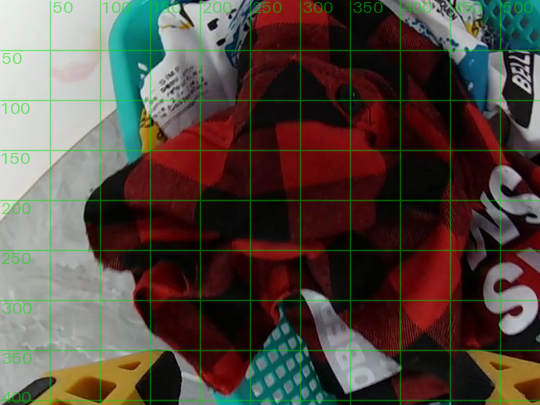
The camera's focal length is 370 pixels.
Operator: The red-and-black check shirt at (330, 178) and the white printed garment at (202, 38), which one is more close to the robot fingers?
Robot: The red-and-black check shirt
